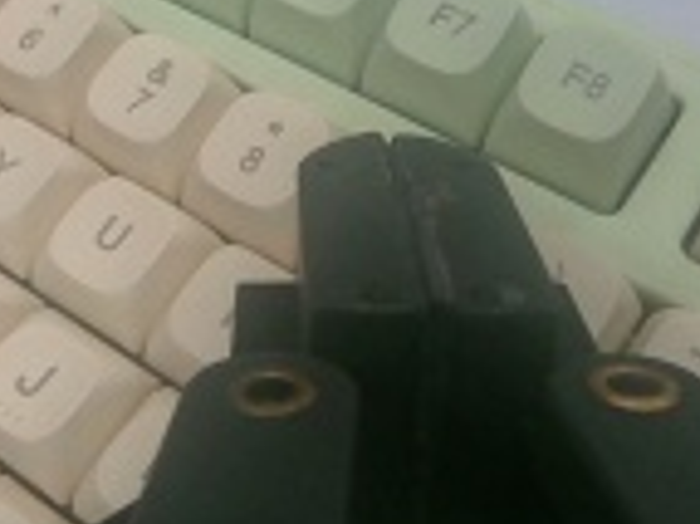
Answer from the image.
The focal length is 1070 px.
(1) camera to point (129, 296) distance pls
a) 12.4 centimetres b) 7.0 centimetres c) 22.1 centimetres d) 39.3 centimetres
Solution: a
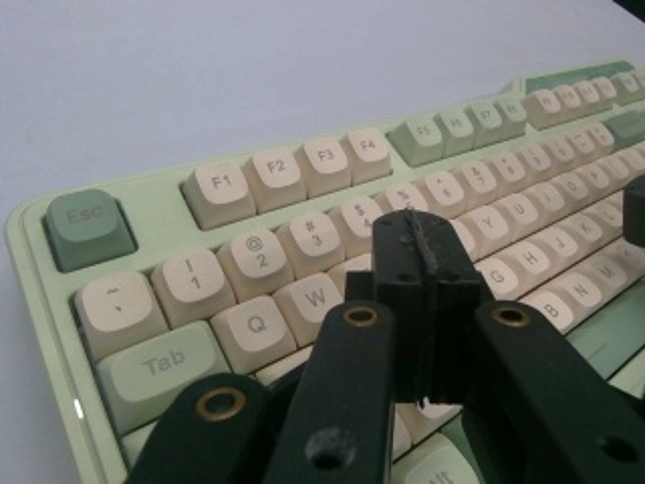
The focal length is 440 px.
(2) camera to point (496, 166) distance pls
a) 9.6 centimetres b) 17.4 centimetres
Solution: b
